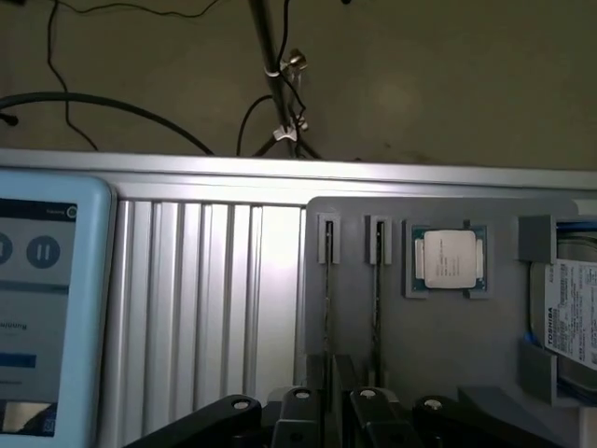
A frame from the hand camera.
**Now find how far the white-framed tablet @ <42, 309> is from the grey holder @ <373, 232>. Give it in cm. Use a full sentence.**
A straight line from the grey holder @ <373, 232> to the white-framed tablet @ <42, 309> would be 24.2 centimetres long.

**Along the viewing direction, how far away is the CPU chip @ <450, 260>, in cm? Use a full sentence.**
The range from the camera to the CPU chip @ <450, 260> is 26.7 centimetres.

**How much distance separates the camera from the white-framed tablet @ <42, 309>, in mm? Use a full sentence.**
The distance from the camera to the white-framed tablet @ <42, 309> is 259 millimetres.

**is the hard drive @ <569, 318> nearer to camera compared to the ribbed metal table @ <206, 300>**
Yes.

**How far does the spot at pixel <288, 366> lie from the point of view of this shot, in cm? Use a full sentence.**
The z-distance from the camera to the spot at pixel <288, 366> is 28.6 centimetres.

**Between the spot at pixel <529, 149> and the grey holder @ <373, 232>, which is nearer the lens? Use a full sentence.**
Of the grey holder @ <373, 232> and the spot at pixel <529, 149>, the one in front from the camera's view is the grey holder @ <373, 232>.

